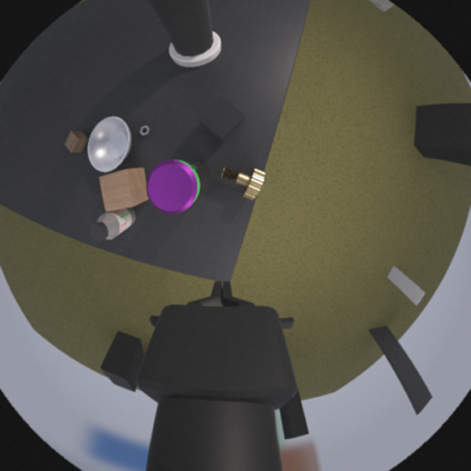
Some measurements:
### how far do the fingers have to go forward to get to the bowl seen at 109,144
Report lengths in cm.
14.5 cm

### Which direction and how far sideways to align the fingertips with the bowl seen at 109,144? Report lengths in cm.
left 21.7 cm

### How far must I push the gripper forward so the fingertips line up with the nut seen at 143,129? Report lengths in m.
0.145 m

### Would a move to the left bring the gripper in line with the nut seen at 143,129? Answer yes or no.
yes

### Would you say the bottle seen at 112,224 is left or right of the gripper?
left

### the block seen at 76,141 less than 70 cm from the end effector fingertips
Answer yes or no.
yes

